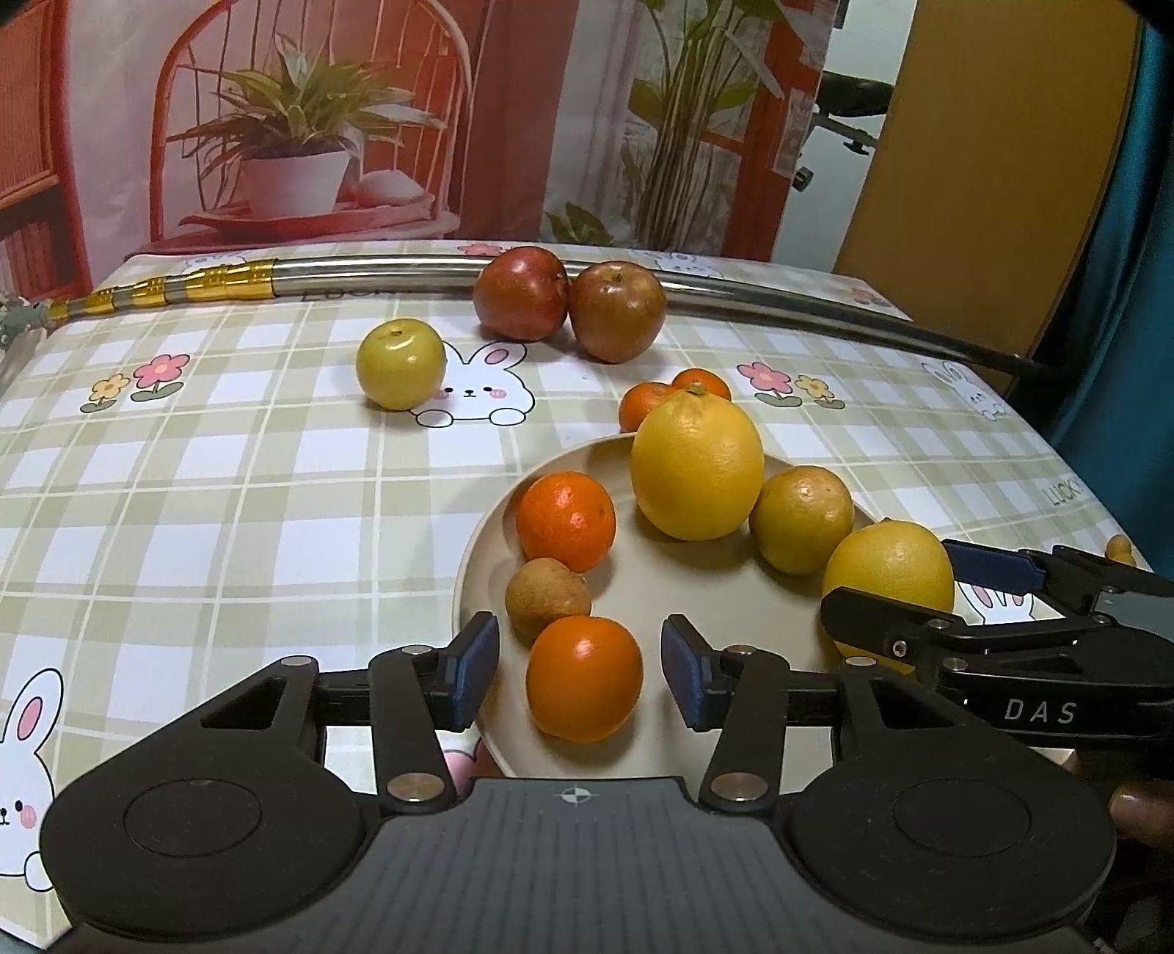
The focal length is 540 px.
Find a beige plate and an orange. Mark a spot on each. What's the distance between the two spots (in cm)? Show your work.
Beige plate: at (650, 577), depth ≈ 21.1 cm
Orange: at (585, 671), depth ≈ 13.1 cm
Difference in the image plane ≈ 2.9 cm
Depth difference = 21.1 − 13.1 = 8.0 cm
Distance = √(difference in the image plane² + depth difference²) = √(2.9² + 8.0²) = 8.5 cm
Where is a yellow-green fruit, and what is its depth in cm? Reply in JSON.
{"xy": [401, 359], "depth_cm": 24.2}
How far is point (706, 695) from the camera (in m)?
0.097
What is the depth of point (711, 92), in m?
0.576
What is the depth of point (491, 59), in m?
0.490
